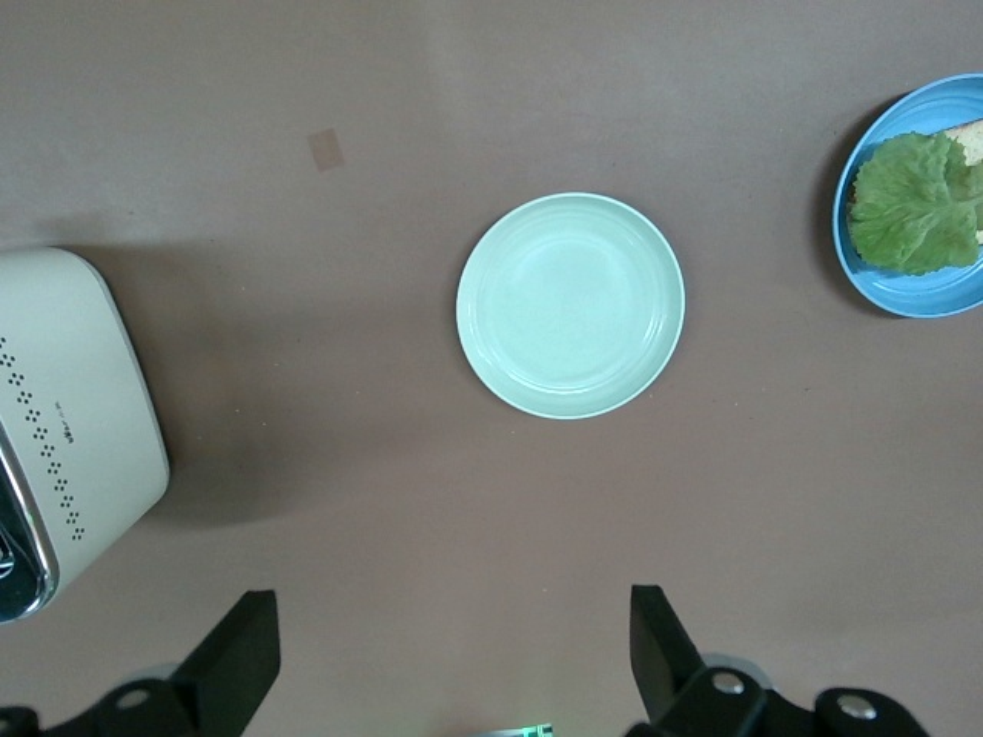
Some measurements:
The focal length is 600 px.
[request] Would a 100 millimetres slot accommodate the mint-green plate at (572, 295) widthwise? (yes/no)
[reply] no
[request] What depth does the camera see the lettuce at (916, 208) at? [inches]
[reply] Roughly 19.1 inches.
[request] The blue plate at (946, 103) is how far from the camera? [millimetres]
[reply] Estimated at 490 millimetres.
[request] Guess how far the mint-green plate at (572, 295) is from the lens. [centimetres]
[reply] Somewhere near 52.9 centimetres.
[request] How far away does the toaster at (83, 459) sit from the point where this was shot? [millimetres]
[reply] That's 438 millimetres.
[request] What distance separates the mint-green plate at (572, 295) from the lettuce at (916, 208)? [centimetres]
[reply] 28.9 centimetres or so.
